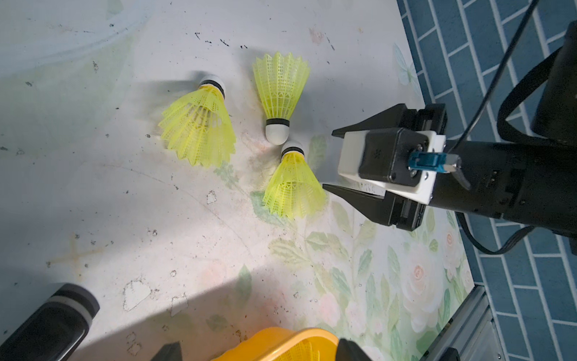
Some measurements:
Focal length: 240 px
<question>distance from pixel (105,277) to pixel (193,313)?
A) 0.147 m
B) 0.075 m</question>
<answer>B</answer>
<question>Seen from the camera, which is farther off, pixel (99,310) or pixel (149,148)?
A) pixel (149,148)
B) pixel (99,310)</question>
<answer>A</answer>
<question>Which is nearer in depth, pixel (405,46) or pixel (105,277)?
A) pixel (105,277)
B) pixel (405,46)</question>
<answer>A</answer>
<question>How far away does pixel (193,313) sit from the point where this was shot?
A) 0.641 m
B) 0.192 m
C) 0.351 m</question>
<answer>B</answer>
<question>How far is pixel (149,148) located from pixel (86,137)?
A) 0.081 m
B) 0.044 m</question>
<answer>B</answer>
